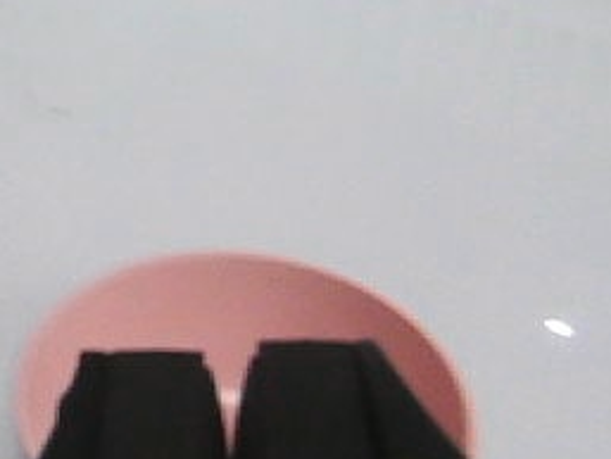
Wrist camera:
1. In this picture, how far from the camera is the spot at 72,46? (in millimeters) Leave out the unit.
638
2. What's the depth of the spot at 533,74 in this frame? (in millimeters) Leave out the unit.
691
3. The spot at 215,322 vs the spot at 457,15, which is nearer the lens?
spot at 215,322
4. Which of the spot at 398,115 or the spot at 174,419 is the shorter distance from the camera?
spot at 174,419
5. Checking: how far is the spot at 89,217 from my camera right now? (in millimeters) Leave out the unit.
509
